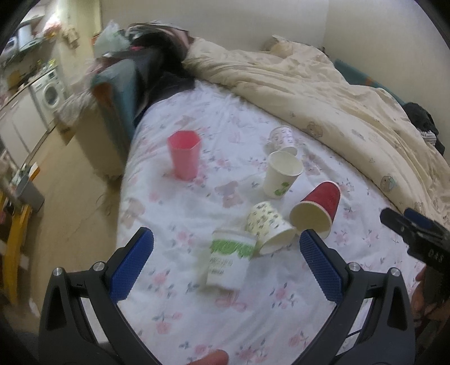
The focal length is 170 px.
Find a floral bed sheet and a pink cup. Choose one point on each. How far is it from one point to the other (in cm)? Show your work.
Floral bed sheet: at (196, 308), depth ≈ 20.6 cm
Pink cup: at (184, 157), depth ≈ 32.1 cm
Offset in the image plane ≈ 24.0 cm
Depth offset = 32.1 - 20.6 = 11.5 cm
Straight-line distance = √(offset in the image plane² + depth offset²) = √(24.0² + 11.5²) = 26.6 cm
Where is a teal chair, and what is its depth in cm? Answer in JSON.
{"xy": [115, 89], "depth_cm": 32.0}
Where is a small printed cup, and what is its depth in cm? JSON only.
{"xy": [282, 140], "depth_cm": 41.6}
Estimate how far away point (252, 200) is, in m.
0.352
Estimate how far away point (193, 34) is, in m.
1.007
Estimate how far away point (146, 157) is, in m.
0.377
